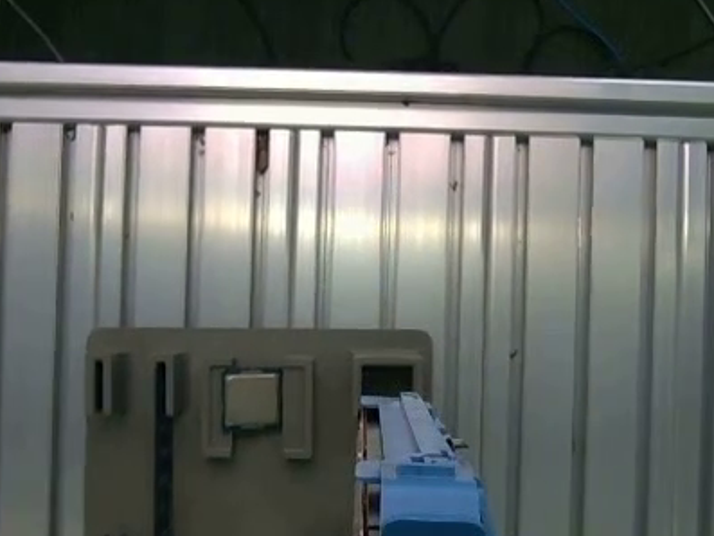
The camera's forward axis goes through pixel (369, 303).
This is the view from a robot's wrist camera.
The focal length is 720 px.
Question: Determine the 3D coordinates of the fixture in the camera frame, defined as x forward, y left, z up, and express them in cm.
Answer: 42.6, 13.9, -9.1

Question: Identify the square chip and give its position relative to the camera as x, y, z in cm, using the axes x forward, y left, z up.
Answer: 41.7, 7.0, -5.5

